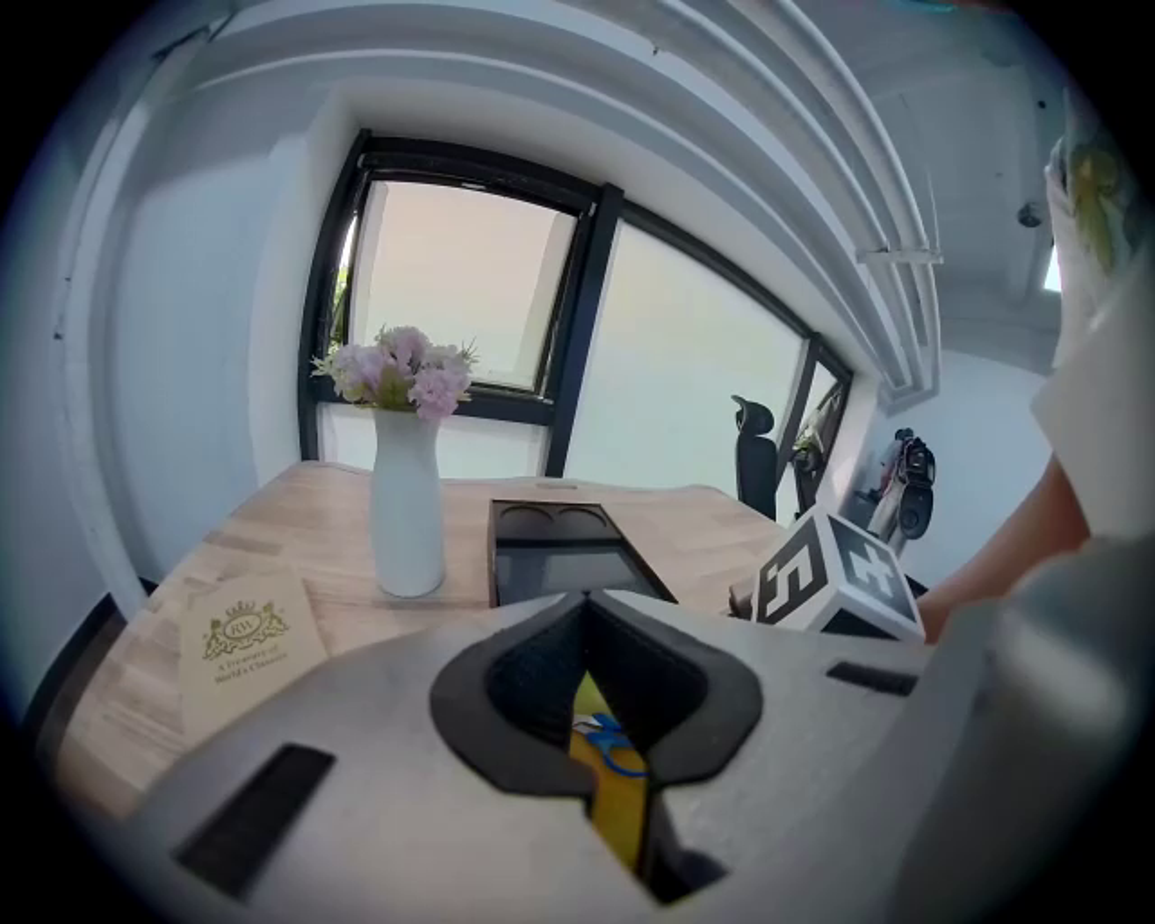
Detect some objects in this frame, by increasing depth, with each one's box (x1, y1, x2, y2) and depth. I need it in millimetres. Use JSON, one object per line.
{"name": "pink flower bouquet", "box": [314, 327, 476, 420], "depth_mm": 200}
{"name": "white vase", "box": [370, 410, 446, 597], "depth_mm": 270}
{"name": "black tray", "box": [489, 500, 677, 606], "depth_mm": 360}
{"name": "black office chair", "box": [731, 395, 778, 520], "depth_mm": 1075}

